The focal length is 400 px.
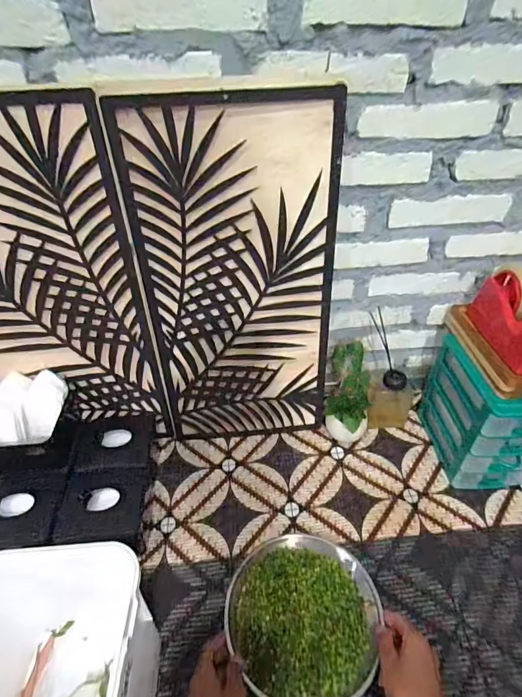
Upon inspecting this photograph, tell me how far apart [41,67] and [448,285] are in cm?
66.7

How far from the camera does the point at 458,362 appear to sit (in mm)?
683

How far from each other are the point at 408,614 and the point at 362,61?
28.70 inches

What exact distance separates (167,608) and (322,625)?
0.224 metres

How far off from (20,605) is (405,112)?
80.3 cm

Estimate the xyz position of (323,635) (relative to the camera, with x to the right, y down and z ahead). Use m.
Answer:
(0.079, 0.365, 0.504)

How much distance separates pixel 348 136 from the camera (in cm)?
52.7

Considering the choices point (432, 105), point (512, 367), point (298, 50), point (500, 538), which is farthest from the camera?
point (500, 538)

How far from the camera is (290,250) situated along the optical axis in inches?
23.82

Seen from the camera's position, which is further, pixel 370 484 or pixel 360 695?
pixel 370 484

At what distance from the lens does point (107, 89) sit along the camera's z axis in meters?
0.466

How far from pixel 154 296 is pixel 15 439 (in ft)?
1.086

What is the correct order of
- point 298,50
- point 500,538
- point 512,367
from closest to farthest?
point 298,50, point 512,367, point 500,538

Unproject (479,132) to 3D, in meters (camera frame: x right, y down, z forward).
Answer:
(0.299, -0.295, 0.542)

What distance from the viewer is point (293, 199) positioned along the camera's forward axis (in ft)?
1.838

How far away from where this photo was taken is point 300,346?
0.703 m

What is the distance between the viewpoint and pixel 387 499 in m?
0.694

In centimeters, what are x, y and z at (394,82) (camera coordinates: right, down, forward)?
(16.7, -33.2, 49.5)

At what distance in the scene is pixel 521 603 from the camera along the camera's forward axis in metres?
0.571

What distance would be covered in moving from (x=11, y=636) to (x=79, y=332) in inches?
16.26

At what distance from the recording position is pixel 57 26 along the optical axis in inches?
16.92

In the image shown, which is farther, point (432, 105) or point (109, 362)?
point (109, 362)

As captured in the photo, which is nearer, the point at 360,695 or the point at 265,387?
the point at 360,695
